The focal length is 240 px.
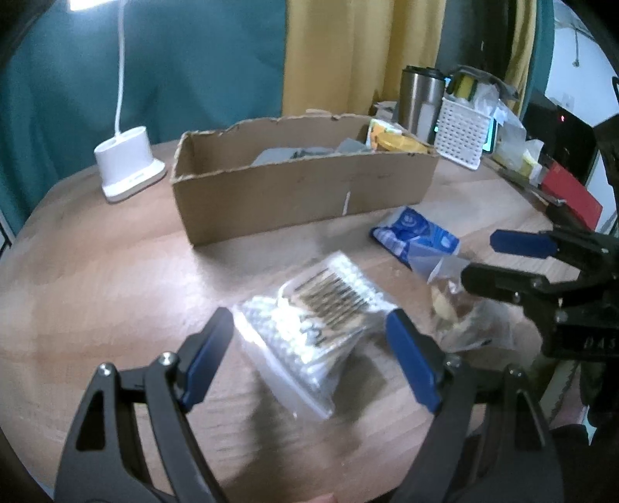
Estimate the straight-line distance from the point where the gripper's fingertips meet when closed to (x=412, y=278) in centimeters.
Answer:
9.8

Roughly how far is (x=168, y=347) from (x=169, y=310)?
0.03 meters

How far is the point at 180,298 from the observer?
0.16 meters

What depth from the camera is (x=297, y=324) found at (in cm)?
11.5

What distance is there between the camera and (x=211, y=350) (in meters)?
0.08

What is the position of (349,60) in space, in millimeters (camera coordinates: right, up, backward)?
(92, 424, -400)

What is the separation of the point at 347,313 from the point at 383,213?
0.15m

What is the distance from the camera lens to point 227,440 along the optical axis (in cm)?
9.3

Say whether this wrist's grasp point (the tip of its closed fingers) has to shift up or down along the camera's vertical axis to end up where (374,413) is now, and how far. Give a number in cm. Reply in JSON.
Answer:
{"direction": "down", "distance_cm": 5.6}

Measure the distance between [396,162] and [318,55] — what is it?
0.38 m

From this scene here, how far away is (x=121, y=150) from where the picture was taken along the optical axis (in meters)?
0.24

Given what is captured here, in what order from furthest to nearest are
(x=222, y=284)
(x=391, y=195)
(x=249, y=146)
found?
1. (x=249, y=146)
2. (x=391, y=195)
3. (x=222, y=284)

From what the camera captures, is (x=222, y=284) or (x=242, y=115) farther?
(x=242, y=115)

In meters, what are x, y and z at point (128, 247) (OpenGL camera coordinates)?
(-0.178, 0.005, -0.188)

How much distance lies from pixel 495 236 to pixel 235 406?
20.9 cm

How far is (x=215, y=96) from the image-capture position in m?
0.39

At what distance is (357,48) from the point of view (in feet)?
1.28

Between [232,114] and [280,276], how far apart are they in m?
0.43

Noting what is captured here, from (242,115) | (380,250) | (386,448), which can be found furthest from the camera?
(242,115)

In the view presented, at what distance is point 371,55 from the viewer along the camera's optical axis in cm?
42.9

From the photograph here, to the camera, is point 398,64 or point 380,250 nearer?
point 380,250

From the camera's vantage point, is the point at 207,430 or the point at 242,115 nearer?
the point at 207,430

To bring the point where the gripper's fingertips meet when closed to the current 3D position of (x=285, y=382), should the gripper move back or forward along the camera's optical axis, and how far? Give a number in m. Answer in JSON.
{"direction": "back", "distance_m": 0.027}

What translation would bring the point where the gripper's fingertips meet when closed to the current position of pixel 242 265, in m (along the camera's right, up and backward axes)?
(-0.051, 0.024, -0.051)

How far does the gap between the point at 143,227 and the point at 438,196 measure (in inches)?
13.95

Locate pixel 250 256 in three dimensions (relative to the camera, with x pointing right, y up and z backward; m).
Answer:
(-0.046, -0.004, -0.189)

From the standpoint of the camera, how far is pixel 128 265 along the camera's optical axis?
0.17 meters
